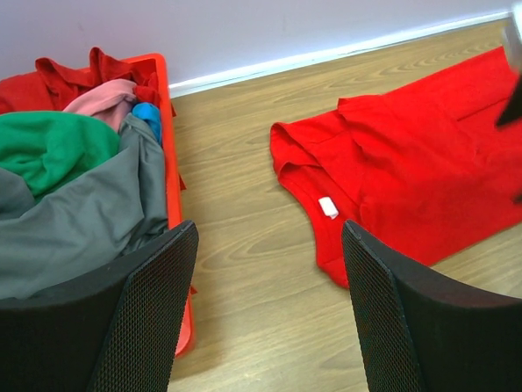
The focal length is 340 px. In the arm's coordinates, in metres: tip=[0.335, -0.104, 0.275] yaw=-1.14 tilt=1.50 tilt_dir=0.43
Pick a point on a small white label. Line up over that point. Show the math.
Small white label: at (329, 209)
Spot straight below the gripper: (289, 348)
Gap right in the picture ≈ 0.053 m
Gap up in the picture ≈ 0.157 m
Picture right, in the arm's axes = (cos(yaw), sin(yaw)) = (cos(-1.14), sin(-1.14)) = (0.418, -0.909)
Picture up, in the arm's axes = (-sin(yaw), cos(yaw)) = (0.909, 0.418)
Move = gap right × picture right + gap up × picture up = 0.053 × (0.418, -0.909) + 0.157 × (0.909, 0.418) = (0.165, 0.017) m
Target = tip + move = (0.335, -0.104) + (0.165, 0.017) = (0.500, -0.087) m
Distance to move = √(0.165² + 0.017²) = 0.166 m
Lined up already (within 0.02 m)? 0.166 ≥ 0.02, so no
